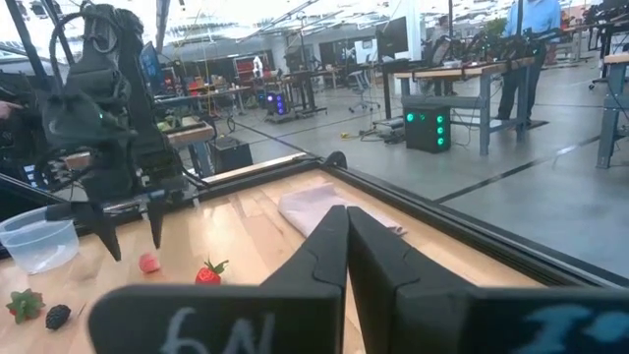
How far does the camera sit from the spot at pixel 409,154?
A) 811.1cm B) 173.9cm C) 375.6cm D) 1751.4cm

C

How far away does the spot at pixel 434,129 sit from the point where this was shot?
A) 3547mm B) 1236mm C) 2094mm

A

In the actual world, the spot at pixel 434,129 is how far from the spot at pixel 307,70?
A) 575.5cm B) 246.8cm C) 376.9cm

B

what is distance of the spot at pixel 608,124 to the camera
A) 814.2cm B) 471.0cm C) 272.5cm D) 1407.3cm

C

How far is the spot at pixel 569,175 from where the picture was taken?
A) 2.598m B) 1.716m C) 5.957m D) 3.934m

A

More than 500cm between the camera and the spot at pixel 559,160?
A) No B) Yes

A

